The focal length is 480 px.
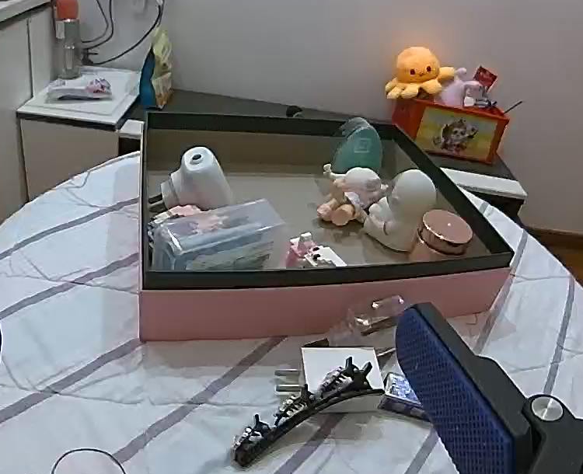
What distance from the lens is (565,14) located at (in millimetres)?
1336

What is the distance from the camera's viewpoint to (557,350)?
352 mm

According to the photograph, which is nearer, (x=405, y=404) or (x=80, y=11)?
(x=405, y=404)

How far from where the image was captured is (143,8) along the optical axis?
1309mm

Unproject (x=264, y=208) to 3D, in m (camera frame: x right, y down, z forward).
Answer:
(-0.019, -0.020, 0.333)

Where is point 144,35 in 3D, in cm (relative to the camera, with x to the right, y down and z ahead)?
(-44.8, -62.8, 134.8)

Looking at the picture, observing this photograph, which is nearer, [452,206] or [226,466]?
[226,466]

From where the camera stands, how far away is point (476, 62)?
4.739 feet

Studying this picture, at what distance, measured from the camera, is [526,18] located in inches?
53.23

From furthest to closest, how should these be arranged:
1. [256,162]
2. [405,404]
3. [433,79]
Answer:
[433,79]
[256,162]
[405,404]

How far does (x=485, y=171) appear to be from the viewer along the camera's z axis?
4.486 ft

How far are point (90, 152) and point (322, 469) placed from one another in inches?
45.59

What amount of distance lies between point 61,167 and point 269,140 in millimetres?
967

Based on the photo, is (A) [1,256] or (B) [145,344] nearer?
(B) [145,344]

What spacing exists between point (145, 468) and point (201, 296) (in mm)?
109

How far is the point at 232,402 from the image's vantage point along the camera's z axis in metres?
0.273

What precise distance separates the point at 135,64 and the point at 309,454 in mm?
1434

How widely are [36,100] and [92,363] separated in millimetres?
1149

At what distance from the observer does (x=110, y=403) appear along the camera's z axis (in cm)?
25.1

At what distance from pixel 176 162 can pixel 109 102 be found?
34.33 inches

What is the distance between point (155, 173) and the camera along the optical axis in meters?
0.454

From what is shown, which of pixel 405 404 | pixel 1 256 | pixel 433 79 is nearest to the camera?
pixel 405 404

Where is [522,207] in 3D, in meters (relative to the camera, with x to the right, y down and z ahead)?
(0.936, -0.085, 1.767)
